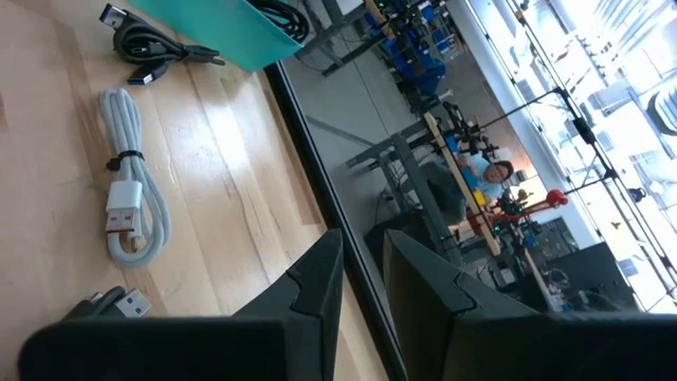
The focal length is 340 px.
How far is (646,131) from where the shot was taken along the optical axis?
11.053ft

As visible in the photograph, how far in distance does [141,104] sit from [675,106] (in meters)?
4.256

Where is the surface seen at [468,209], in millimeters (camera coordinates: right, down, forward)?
(1040, 168, 2714)

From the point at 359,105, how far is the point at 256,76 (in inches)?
149.26

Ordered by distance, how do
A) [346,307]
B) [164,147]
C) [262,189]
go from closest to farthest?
1. [164,147]
2. [262,189]
3. [346,307]

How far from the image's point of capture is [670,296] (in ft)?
10.644

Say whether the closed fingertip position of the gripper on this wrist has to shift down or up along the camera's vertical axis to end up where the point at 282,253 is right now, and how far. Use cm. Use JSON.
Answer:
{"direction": "down", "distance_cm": 3.9}

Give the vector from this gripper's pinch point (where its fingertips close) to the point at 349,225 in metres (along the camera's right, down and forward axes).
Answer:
(0.005, 0.026, 0.296)

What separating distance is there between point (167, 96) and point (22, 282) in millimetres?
163

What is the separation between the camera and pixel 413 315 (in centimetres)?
8.3

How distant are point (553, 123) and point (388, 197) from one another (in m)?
2.004

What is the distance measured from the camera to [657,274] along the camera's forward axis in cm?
329.1

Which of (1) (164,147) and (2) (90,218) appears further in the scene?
(1) (164,147)

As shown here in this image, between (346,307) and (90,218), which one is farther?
(346,307)

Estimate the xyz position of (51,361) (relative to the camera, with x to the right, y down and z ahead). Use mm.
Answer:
(-31, 19, 37)

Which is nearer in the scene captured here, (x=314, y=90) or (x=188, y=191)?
(x=188, y=191)

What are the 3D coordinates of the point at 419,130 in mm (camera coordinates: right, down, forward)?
(693, -475, 2873)

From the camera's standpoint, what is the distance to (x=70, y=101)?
19.3 cm

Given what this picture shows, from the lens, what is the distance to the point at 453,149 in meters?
2.840

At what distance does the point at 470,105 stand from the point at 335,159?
247.2 cm

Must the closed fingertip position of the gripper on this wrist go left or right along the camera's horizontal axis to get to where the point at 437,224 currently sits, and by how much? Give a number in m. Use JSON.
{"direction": "right", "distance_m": 0.735}

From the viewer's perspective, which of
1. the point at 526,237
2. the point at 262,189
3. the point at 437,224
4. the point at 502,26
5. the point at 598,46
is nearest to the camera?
the point at 262,189

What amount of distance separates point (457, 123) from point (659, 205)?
90.55 inches

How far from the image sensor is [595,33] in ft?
11.951

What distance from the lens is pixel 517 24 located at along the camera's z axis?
4.197m

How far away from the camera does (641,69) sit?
330.0 centimetres

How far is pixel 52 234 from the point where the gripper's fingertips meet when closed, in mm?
148
